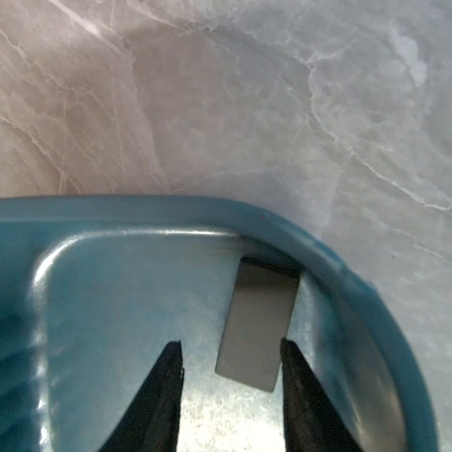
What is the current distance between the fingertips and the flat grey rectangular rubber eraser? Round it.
~2 cm
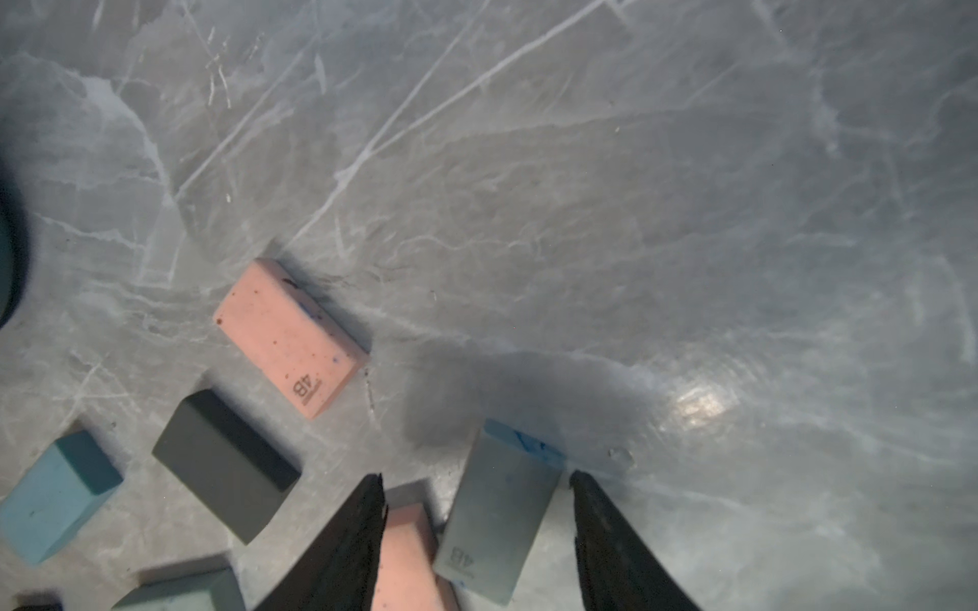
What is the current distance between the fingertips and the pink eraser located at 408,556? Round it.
~3 cm
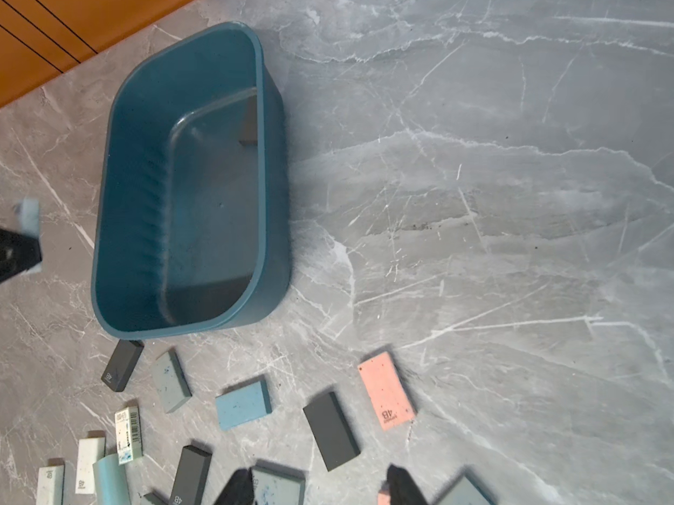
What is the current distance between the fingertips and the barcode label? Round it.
~29 cm
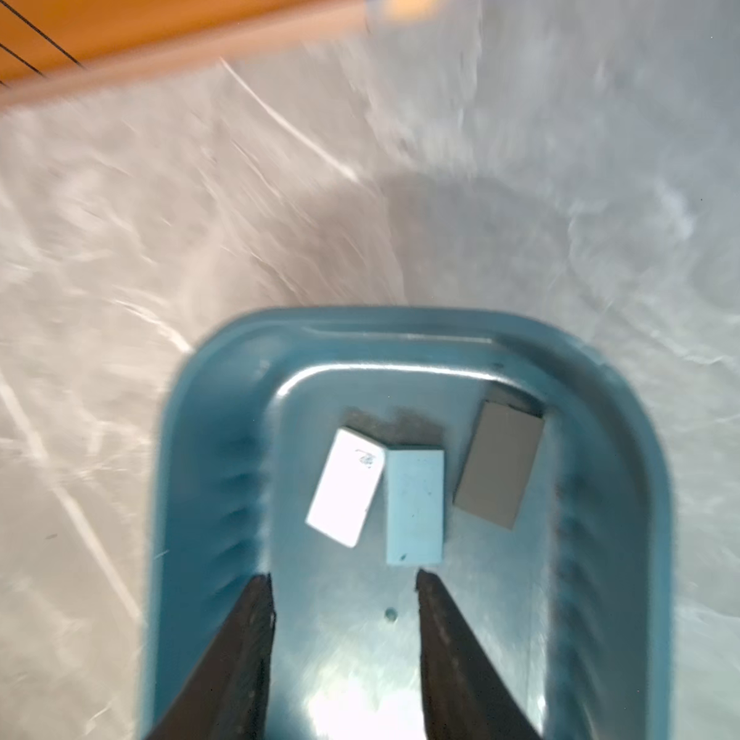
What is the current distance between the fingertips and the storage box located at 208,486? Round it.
~10 cm
